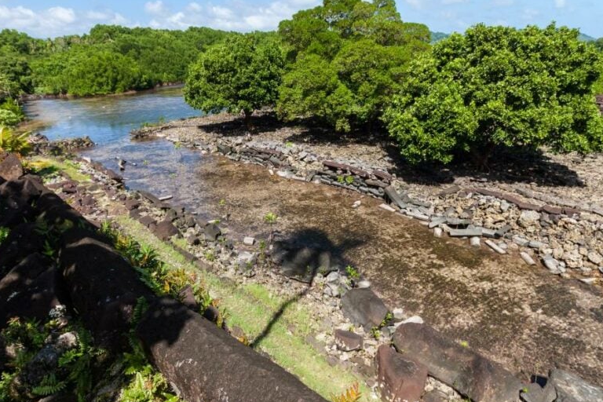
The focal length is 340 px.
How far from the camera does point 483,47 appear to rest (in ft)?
48.1

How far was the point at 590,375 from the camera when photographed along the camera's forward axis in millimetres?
6856

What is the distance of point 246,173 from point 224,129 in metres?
11.8

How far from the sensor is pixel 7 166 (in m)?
10.0

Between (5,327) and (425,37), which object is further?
(425,37)

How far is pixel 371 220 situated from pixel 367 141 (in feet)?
35.5

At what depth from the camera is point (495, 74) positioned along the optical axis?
14155 millimetres

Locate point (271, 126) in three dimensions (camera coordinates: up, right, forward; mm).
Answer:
(6583, -2725, 29803)

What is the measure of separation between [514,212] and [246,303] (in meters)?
9.69

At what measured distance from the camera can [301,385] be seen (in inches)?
126

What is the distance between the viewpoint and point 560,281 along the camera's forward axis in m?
9.57

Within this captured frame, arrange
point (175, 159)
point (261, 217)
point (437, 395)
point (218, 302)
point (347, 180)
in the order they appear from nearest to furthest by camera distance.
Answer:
point (437, 395) < point (218, 302) < point (261, 217) < point (347, 180) < point (175, 159)

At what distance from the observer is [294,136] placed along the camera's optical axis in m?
25.6

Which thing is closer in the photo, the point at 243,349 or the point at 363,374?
the point at 243,349

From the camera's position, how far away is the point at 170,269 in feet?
29.8

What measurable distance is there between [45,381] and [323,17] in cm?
2836

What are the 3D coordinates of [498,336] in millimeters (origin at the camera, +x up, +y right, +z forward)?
(-2996, 4325, 7803)

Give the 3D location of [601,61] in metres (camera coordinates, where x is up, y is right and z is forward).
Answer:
(5.15, 11.03, 13.28)

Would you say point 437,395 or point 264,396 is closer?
point 264,396

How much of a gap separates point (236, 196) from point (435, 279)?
951cm

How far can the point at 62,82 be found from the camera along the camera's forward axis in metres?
58.2

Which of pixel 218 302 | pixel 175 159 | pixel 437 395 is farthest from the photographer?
pixel 175 159

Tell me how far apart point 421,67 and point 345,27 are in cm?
1316
